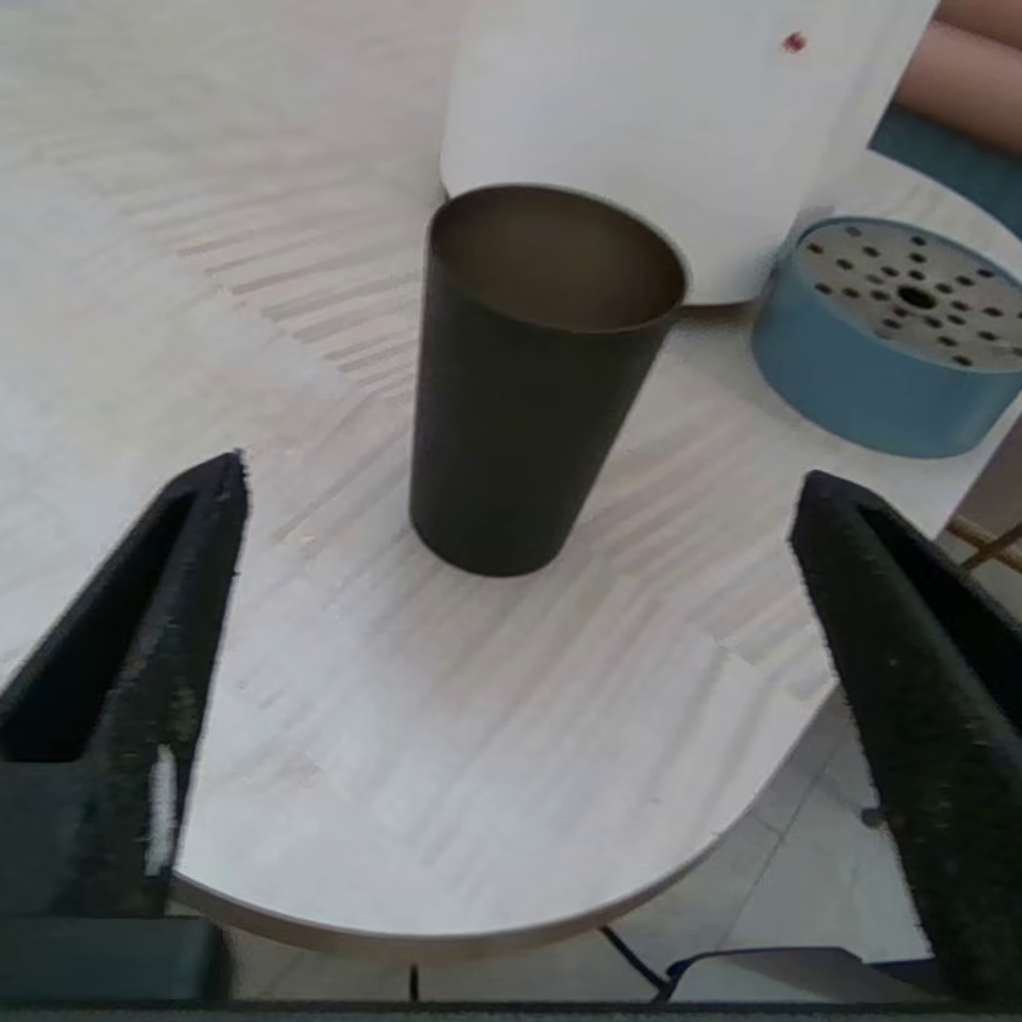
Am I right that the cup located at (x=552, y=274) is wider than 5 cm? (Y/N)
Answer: Y.
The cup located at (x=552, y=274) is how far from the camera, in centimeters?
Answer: Approximately 30.8 cm.
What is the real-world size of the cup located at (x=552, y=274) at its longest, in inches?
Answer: Approximately 5.1 in.
